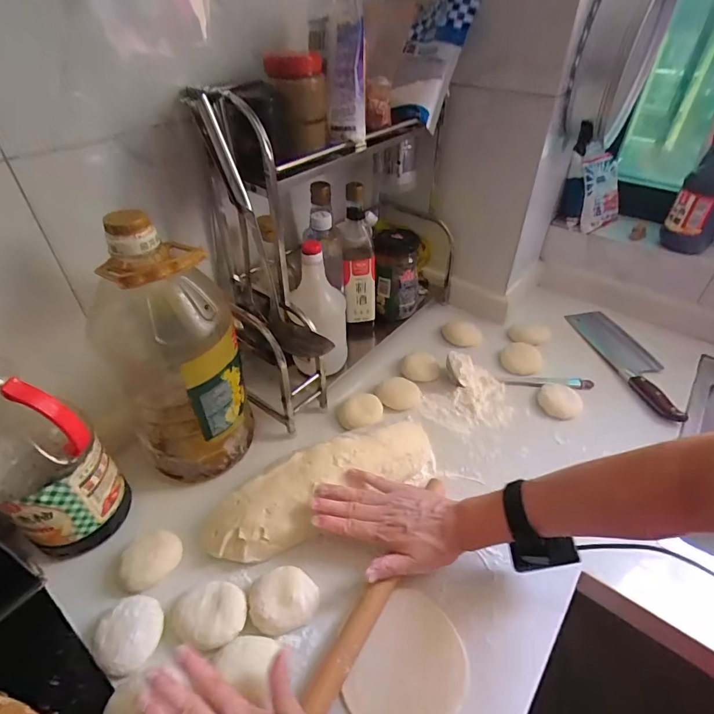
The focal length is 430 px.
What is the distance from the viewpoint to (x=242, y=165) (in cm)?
52.4

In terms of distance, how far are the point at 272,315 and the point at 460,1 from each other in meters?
0.506

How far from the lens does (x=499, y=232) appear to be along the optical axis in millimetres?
955

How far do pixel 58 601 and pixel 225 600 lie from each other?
0.190 meters

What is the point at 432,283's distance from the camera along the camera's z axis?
931 mm

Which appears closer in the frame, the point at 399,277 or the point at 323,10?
the point at 323,10

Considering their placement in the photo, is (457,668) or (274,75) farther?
(274,75)

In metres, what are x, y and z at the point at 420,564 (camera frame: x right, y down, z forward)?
(0.069, 0.227, 0.469)

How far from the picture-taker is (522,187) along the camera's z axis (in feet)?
2.794

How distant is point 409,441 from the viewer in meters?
0.602

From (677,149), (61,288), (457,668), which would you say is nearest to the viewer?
(457,668)

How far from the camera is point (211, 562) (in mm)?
517

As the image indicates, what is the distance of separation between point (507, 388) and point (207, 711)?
58.6 cm

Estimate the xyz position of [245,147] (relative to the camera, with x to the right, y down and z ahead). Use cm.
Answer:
(-13.3, -25.0, 51.2)

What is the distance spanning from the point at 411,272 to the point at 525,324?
27.5 cm

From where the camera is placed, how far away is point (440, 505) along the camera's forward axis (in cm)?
51.0

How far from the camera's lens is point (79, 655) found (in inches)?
17.34

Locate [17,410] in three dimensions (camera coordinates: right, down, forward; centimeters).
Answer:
(-32.7, 5.1, 41.4)

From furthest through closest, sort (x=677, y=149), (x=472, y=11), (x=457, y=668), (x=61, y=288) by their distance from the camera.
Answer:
(x=677, y=149)
(x=472, y=11)
(x=61, y=288)
(x=457, y=668)

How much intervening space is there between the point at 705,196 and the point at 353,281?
614 millimetres

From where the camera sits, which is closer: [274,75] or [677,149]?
[274,75]

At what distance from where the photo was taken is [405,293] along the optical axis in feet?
2.611

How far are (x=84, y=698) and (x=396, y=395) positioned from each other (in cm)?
51.2
